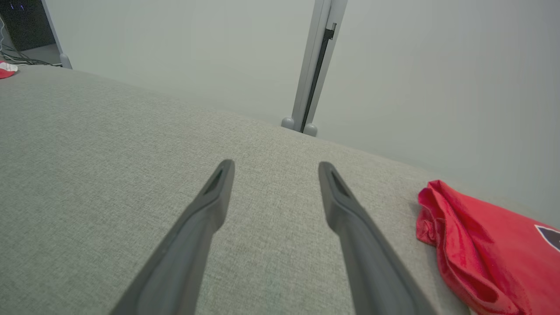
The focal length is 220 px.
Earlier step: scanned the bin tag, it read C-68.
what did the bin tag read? C-68
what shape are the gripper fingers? They're long and narrow with rounded tips.
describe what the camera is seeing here A two-fingered gripper is over a grey textured surface with red cloth on the right and pale panels with a grey upright post behind.
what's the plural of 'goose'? geese
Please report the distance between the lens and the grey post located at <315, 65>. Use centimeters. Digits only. 55.1
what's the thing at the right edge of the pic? It's a piece of crumpled red fabric with a dark patch edged in white.
